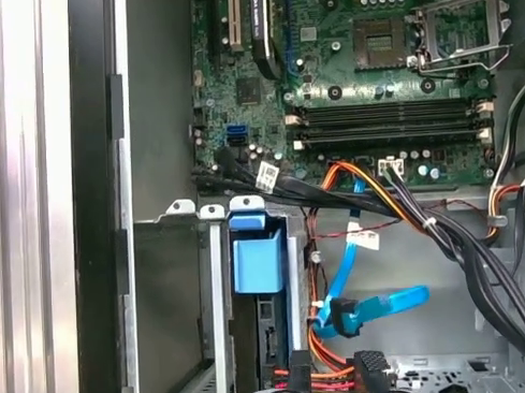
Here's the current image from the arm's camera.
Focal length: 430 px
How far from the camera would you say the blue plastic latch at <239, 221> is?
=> 20.7 centimeters.
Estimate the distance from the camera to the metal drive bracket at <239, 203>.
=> 21.1 centimeters.
